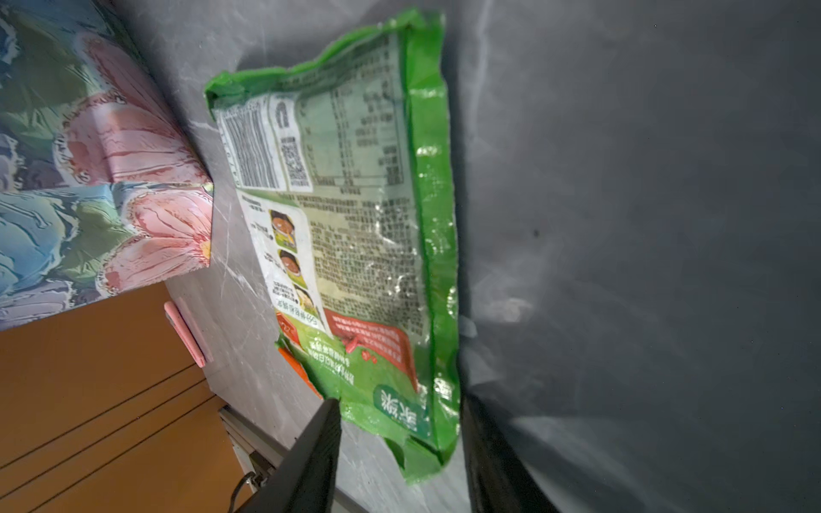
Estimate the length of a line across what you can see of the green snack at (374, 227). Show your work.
Real span ≈ 12.4 cm
Opposite edges: (323, 52), (443, 465)
Span in the image = √((443 − 323)² + (465 − 52)²) = 430 px
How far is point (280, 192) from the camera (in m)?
0.097
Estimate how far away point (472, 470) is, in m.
0.084
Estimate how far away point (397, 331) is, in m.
0.085
